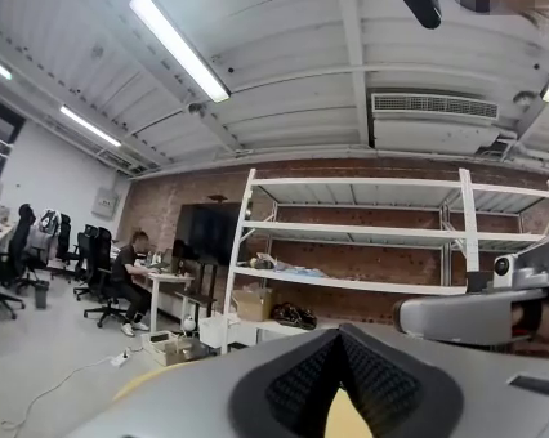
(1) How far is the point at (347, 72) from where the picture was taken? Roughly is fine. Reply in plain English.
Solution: 147cm.
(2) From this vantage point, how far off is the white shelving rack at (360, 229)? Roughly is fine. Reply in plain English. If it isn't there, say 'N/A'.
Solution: Somewhere near 132cm.
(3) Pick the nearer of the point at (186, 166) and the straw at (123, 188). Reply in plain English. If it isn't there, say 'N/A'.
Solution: N/A
